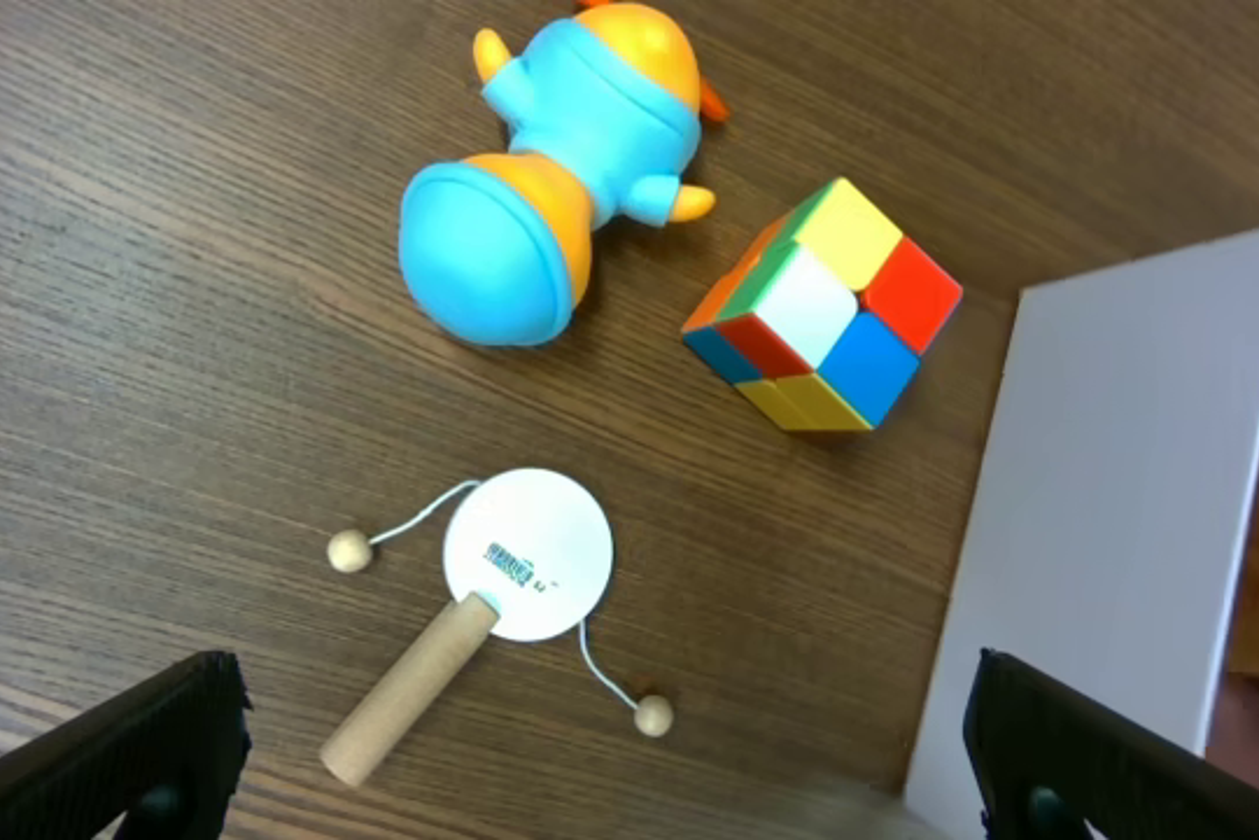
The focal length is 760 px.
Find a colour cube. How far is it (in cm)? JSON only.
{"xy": [824, 309], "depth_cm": 20.2}
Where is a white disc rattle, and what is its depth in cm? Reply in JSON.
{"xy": [516, 572], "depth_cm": 21.9}
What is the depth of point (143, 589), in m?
0.202
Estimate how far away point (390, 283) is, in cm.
22.3
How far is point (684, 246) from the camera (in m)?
0.248
